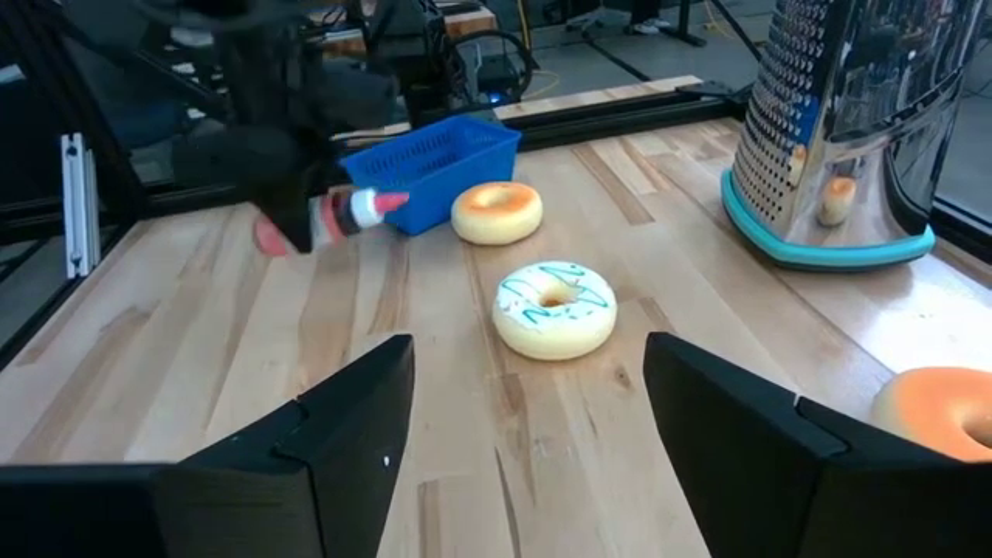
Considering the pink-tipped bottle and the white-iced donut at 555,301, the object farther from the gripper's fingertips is the pink-tipped bottle.
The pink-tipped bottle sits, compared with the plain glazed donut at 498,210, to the left in the photo.
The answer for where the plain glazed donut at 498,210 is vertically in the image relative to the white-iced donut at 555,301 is up.
